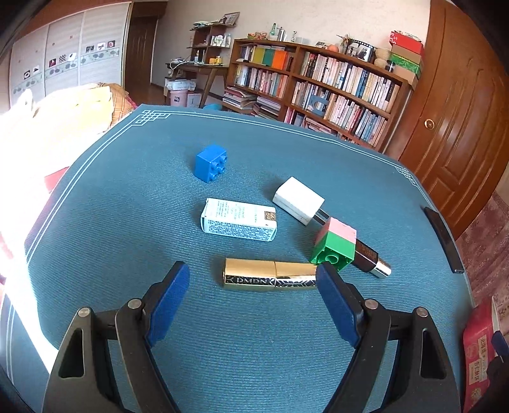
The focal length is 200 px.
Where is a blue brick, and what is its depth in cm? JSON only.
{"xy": [211, 159], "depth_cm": 19.8}
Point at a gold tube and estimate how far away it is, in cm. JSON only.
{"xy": [241, 274], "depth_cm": 13.5}
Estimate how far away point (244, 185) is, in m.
0.234
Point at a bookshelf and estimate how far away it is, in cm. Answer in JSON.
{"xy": [296, 50], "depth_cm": 105.8}
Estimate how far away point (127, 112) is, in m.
0.802
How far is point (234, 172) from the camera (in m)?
0.247
